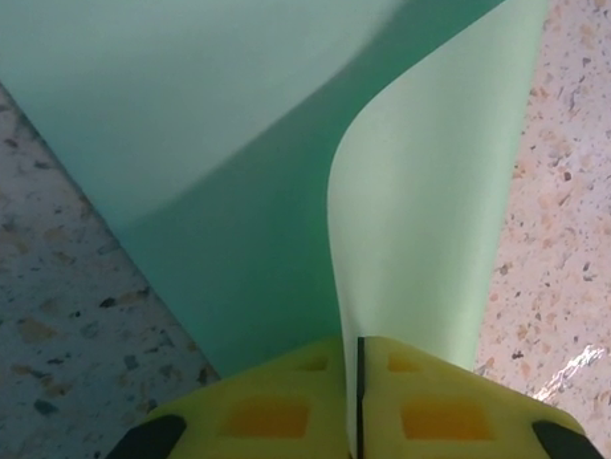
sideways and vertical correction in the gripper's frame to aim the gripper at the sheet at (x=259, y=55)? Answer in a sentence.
The alignment correction needed for the sheet at (x=259, y=55) in gripper coordinates is 1.7 cm left and 5.1 cm up.
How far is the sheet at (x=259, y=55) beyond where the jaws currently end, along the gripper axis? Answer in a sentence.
The sheet at (x=259, y=55) lies ahead of the gripper tips, along the gripper axis, by 1.7 cm.
